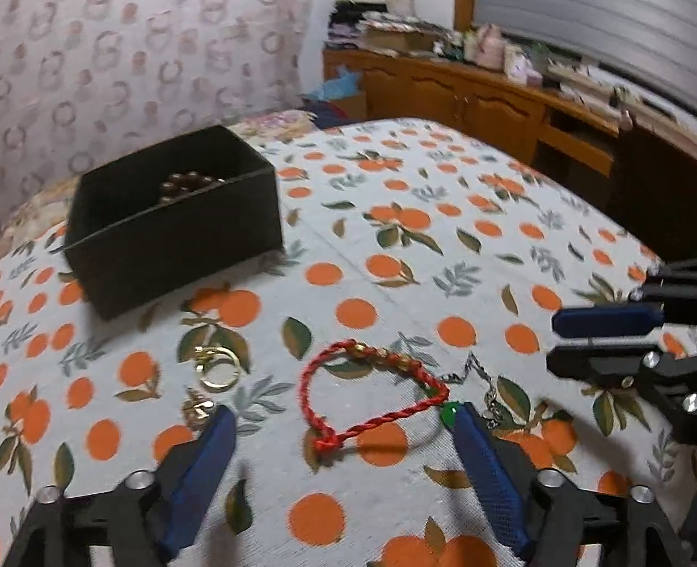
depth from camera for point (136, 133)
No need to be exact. ~161 centimetres
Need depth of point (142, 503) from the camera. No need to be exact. ~6 centimetres
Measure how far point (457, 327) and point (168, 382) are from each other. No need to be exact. ~15 centimetres
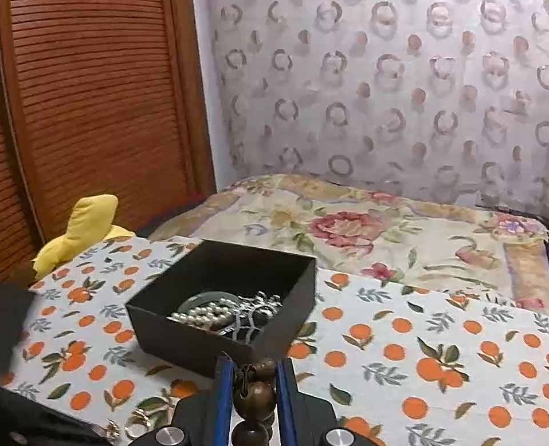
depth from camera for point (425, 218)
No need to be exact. ~122 centimetres
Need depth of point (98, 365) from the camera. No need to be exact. ~28 centimetres
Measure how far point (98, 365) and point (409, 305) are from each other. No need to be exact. ~32 centimetres
